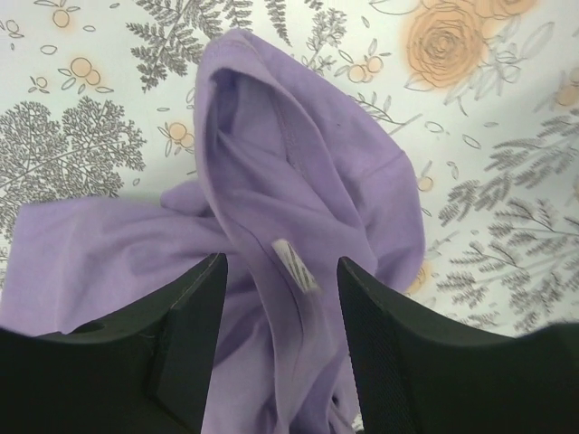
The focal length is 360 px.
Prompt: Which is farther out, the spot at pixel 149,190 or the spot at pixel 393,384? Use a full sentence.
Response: Depth comparison of the spot at pixel 149,190 and the spot at pixel 393,384: the farther is the spot at pixel 149,190.

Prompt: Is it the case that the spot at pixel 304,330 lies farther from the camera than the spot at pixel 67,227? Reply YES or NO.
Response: NO

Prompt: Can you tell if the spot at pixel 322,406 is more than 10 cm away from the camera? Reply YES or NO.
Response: YES

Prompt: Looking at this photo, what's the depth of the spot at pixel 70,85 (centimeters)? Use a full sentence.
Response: From where the picture was taken, the spot at pixel 70,85 is about 19.4 cm away.

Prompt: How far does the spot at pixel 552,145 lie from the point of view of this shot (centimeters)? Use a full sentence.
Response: As far as I can tell, the spot at pixel 552,145 is 20.6 cm from the camera.

